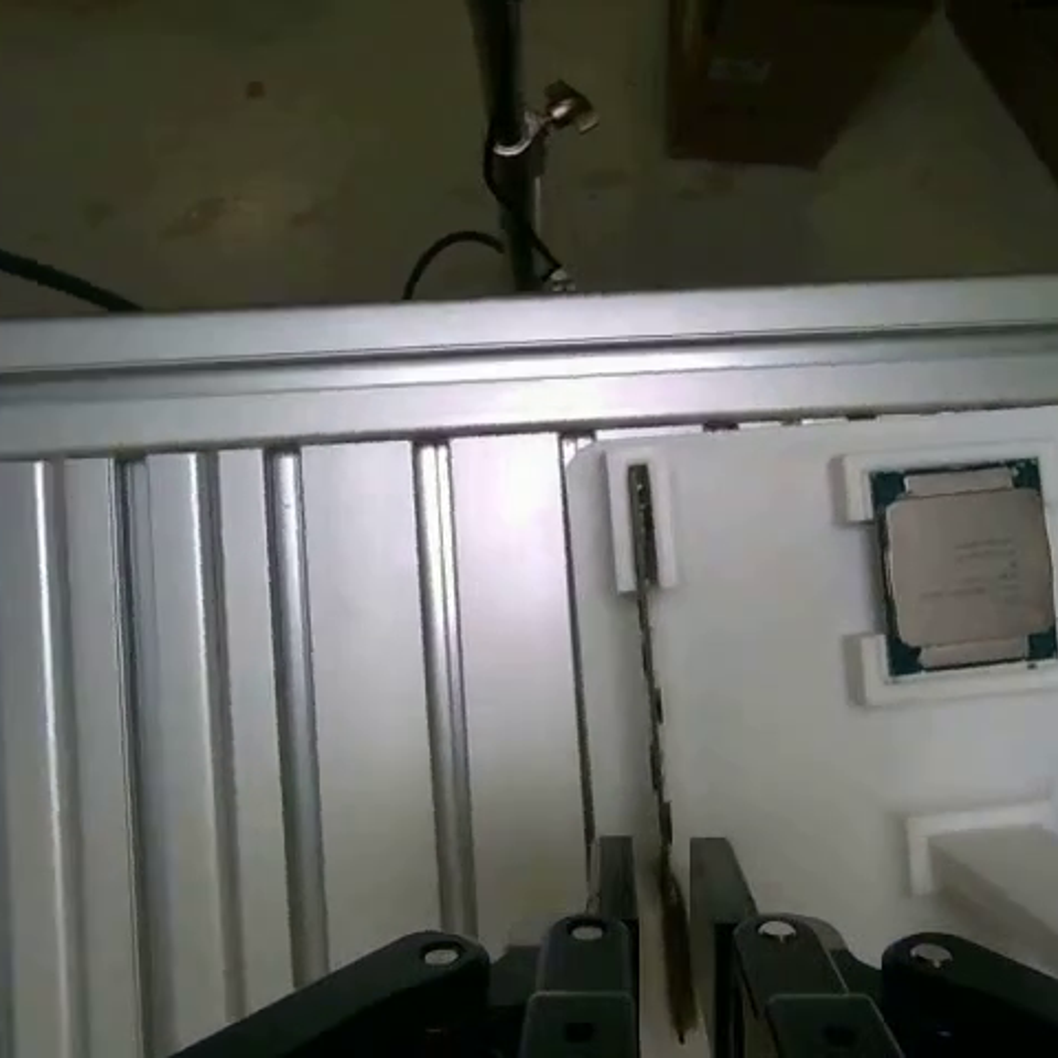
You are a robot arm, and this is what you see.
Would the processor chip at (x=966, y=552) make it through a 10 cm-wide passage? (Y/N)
Y
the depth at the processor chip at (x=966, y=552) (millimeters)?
That's 221 mm.
